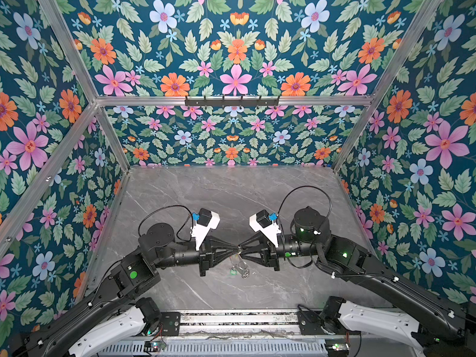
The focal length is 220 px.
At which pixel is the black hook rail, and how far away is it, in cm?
(222, 101), 93.6 cm
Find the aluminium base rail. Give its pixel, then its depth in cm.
(265, 333), 73.9 cm
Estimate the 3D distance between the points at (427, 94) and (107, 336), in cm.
118.9
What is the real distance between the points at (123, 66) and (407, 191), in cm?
116.8
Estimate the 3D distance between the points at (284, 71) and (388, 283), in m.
0.781
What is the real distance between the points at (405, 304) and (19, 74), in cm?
110.2
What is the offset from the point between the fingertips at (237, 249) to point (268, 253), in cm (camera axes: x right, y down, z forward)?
7.2, 0.4, -2.3
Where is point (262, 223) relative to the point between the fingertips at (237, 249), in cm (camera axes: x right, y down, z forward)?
5.5, -7.3, -4.1
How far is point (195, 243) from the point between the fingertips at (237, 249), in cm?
11.1
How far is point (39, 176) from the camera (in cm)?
66.6
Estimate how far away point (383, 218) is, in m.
0.930
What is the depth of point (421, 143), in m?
0.750
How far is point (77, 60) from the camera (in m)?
0.816
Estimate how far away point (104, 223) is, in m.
1.065
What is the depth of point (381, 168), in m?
0.935
